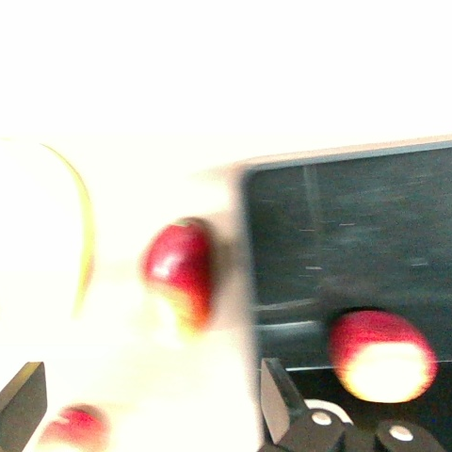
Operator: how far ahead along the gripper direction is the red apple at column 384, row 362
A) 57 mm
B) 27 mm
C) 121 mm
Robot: C
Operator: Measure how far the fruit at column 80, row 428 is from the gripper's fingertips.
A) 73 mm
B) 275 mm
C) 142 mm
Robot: B
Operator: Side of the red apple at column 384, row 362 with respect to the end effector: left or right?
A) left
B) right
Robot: B
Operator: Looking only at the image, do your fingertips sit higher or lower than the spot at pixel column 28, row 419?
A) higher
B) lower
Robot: A
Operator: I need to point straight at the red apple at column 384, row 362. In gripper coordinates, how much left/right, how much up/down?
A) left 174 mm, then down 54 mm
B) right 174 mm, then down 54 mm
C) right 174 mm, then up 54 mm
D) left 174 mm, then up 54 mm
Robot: B
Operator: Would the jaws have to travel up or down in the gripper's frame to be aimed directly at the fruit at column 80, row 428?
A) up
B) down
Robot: B
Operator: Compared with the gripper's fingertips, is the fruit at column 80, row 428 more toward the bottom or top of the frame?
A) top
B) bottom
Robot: B
